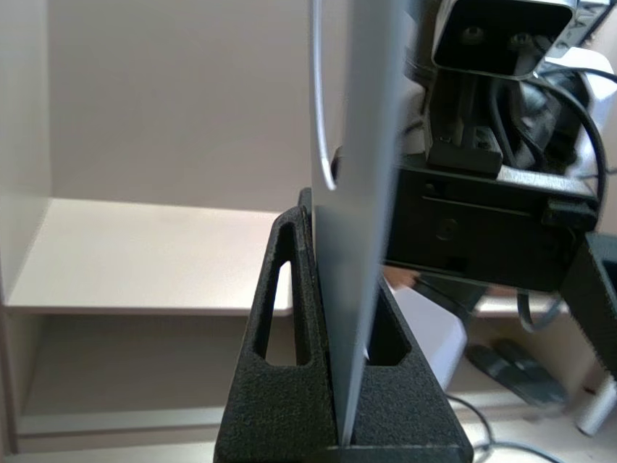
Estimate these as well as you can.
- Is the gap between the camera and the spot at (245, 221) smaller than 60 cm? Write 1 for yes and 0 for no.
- 0
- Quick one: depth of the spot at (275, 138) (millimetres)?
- It's 1160 mm away.
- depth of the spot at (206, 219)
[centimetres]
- 116.2 cm from the camera.
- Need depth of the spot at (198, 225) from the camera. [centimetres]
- Depth: 113.2 cm.
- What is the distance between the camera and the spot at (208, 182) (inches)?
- The camera is 46.0 in from the spot at (208, 182).
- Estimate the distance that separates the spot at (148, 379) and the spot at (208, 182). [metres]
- 0.500 m or so.
